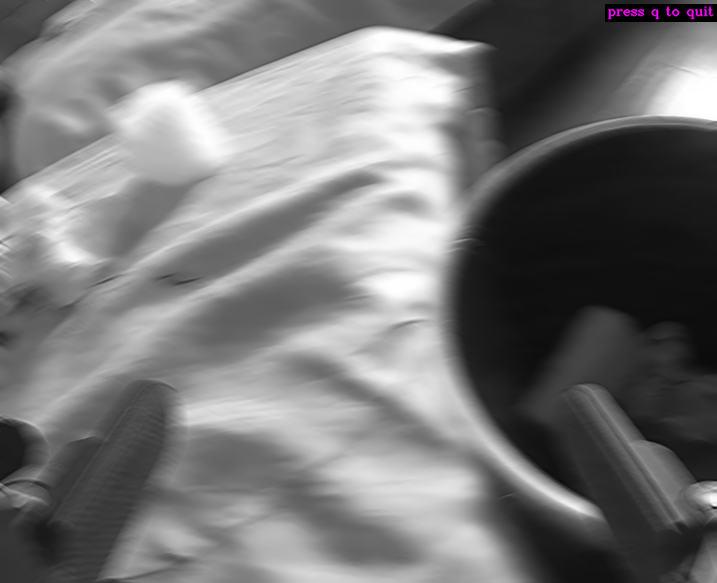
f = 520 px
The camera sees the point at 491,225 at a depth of 9.2 inches.
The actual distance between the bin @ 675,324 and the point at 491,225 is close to 6.1 inches.
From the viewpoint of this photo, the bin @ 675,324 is 11.2 inches away.
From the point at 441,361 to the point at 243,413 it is 2.9 inches.
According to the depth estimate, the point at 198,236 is 10.3 inches from the camera.
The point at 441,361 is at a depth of 7.2 inches.
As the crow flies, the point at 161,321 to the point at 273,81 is 9.1 inches.
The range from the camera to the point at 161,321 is 9.2 inches.
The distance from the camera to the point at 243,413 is 7.1 inches.
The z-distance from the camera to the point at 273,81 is 14.9 inches.
